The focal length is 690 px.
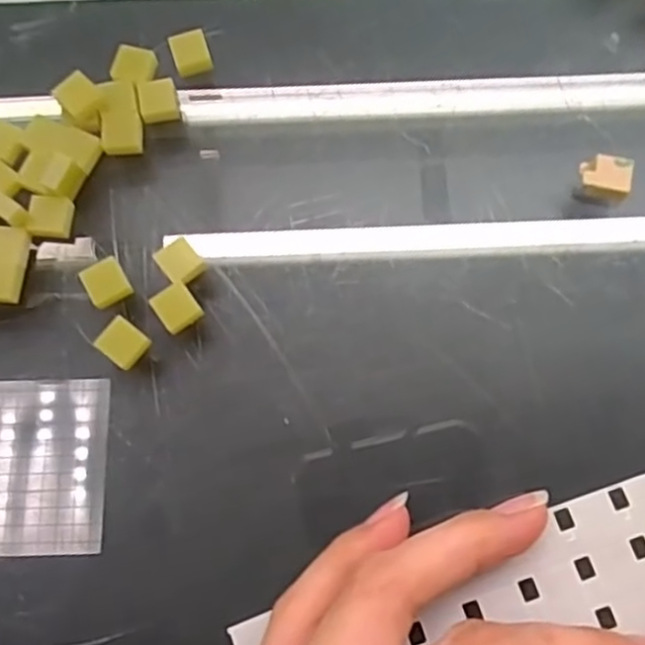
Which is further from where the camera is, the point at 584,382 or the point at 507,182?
the point at 507,182

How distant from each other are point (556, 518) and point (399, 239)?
62.2 centimetres

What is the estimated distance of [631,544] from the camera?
0.166 meters

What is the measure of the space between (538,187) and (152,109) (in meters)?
0.859

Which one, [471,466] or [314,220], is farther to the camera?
[314,220]

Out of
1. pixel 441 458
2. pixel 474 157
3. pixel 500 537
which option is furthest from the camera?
pixel 474 157

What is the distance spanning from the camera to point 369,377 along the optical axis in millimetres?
181

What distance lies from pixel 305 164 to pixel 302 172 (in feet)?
0.040

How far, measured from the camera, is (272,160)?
39.33 inches

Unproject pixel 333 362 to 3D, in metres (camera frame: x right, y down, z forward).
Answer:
(0.003, 0.011, 0.183)

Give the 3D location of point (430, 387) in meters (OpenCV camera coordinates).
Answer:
(0.028, 0.017, 0.179)

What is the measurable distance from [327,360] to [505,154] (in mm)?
857

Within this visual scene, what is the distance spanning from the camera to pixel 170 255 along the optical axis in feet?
0.600

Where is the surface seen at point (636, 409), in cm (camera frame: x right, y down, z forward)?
(8.0, 2.2, 17.4)

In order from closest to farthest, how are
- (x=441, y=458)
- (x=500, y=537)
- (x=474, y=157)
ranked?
(x=500, y=537), (x=441, y=458), (x=474, y=157)

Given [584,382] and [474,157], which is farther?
[474,157]

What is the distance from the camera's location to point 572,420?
0.173 m

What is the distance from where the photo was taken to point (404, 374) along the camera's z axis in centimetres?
18.0

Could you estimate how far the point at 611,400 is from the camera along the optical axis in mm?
175

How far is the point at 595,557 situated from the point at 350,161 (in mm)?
892

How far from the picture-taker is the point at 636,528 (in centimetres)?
16.6

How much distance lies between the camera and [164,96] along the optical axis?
197 mm

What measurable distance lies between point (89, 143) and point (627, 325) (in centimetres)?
15.4
